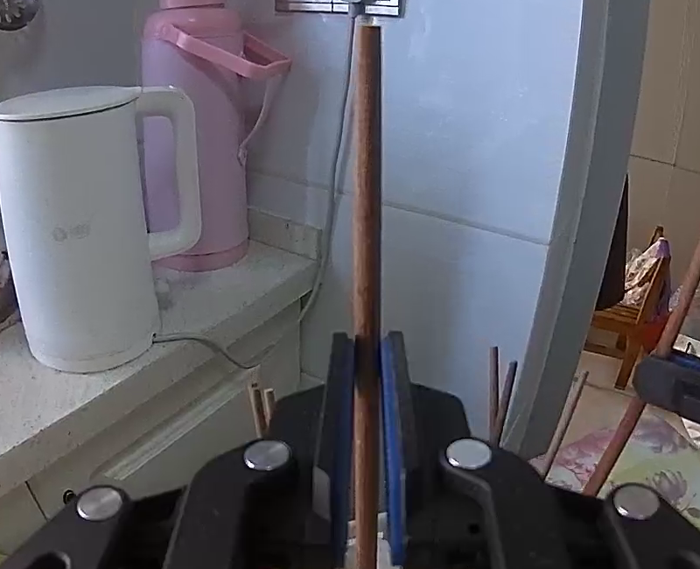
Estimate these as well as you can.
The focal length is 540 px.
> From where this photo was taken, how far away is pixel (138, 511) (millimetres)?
75 mm
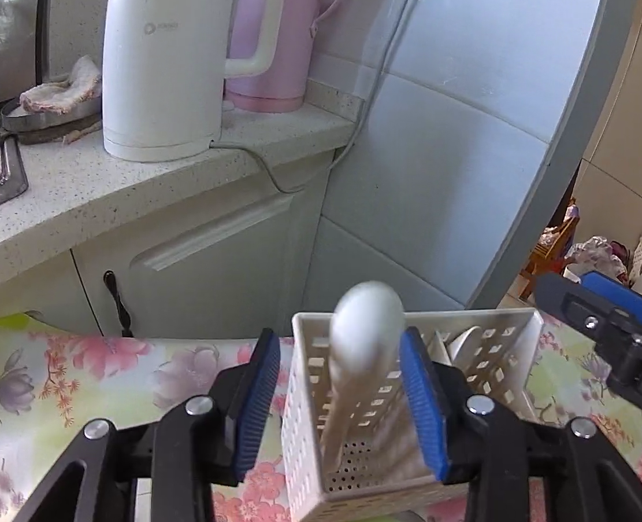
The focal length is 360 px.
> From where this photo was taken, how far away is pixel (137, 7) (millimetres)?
240 mm
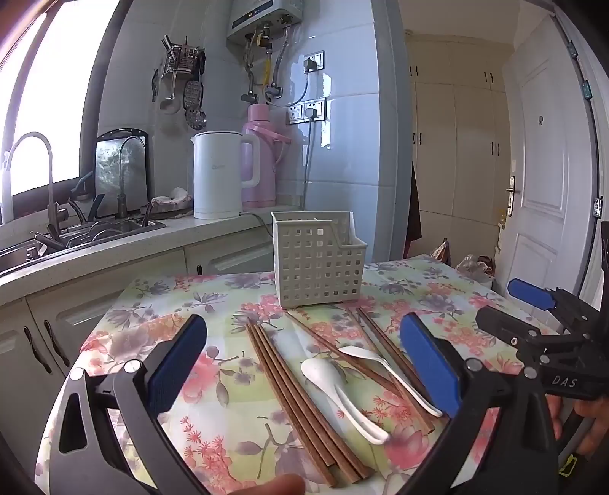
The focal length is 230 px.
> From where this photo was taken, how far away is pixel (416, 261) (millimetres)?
607 mm
